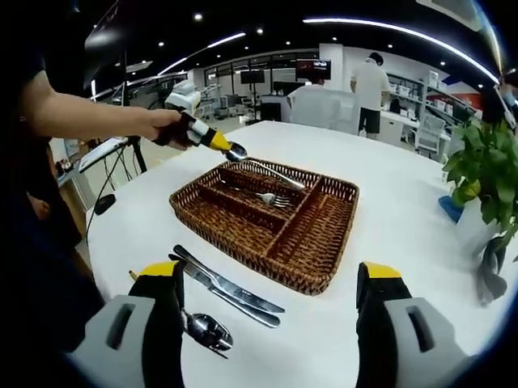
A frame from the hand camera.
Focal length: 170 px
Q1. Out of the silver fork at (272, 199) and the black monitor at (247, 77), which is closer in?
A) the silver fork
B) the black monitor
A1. A)

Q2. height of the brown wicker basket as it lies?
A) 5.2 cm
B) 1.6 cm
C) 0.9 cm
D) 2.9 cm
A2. A)

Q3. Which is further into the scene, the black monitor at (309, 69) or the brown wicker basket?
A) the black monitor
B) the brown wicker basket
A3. A)

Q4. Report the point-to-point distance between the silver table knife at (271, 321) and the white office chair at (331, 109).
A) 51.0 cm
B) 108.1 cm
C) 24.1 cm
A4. B)

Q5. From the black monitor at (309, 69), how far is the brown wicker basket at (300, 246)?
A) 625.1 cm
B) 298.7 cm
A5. B)

